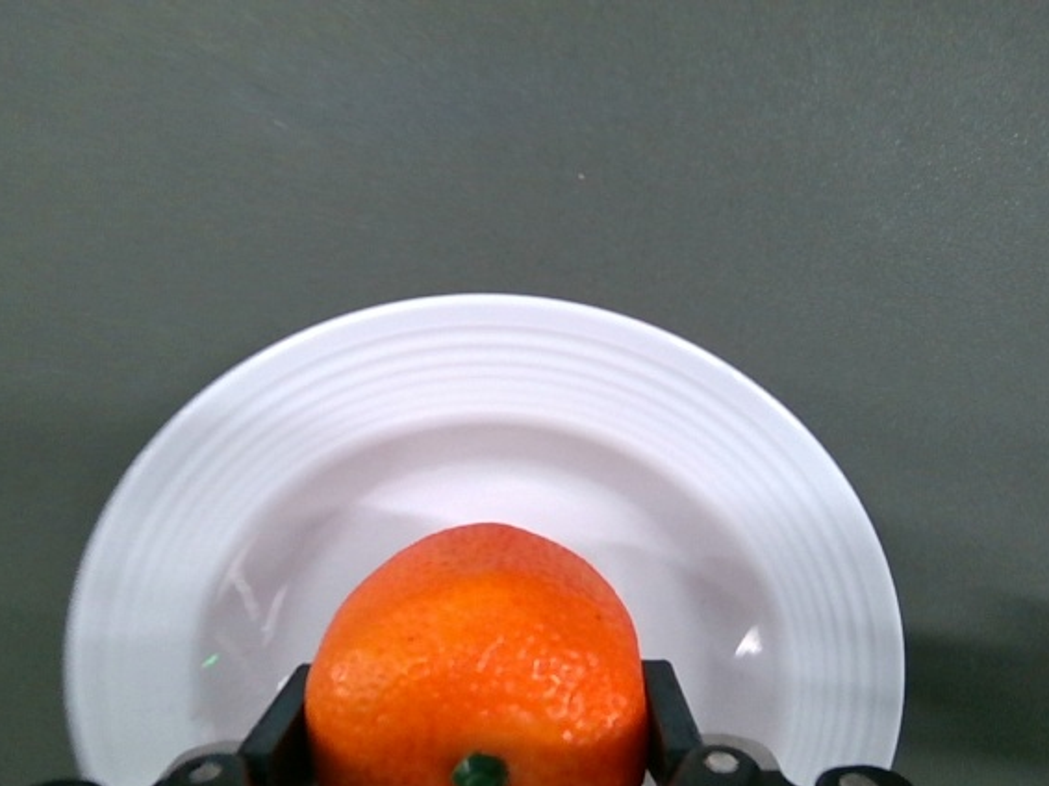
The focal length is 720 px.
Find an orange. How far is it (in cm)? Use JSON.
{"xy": [475, 712], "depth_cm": 11.5}
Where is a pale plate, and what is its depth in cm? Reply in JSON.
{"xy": [492, 410], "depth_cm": 18.6}
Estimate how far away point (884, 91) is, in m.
0.188
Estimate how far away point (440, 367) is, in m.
0.179
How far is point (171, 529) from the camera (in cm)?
18.6
